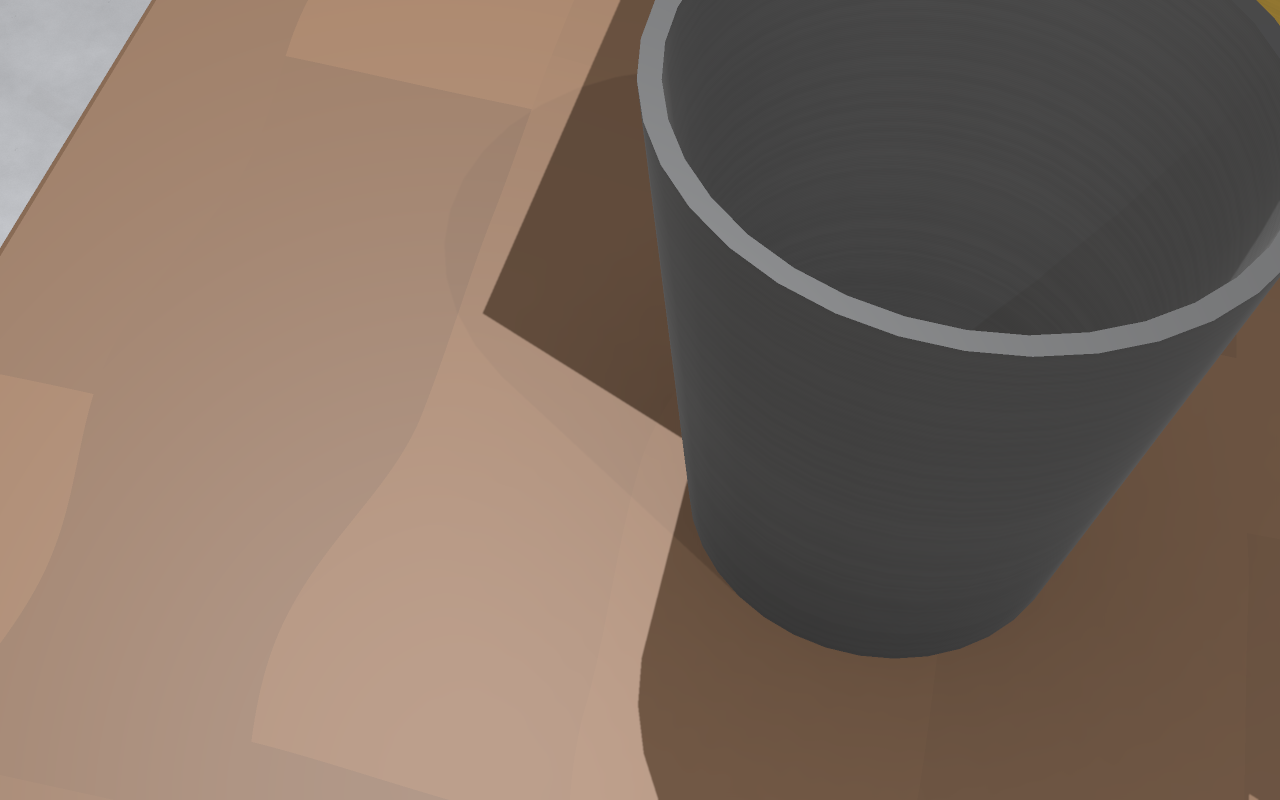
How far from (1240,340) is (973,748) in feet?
0.312

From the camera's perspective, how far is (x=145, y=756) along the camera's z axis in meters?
0.263

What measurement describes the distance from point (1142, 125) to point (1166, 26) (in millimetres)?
15

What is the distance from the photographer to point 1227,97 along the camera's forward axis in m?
0.245

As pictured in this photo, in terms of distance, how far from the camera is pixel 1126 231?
0.269 m

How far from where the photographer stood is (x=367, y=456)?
296 mm

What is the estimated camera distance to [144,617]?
0.907ft

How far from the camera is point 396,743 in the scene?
0.266 metres

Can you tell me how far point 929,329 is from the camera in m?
0.205

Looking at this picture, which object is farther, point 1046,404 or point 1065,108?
point 1065,108

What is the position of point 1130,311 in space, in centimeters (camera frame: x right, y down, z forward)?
(7.0, -1.3, 27.0)

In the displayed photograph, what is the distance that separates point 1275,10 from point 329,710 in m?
0.200

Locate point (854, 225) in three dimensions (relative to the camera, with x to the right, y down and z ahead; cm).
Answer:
(3.3, -2.7, 29.1)

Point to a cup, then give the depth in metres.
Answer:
(957,221), 0.290 metres

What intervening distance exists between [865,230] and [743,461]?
2.35 inches

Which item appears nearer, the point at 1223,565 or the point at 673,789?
the point at 673,789

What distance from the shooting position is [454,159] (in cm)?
33.7

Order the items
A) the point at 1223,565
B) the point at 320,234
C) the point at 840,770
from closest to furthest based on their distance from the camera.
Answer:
the point at 840,770 → the point at 1223,565 → the point at 320,234
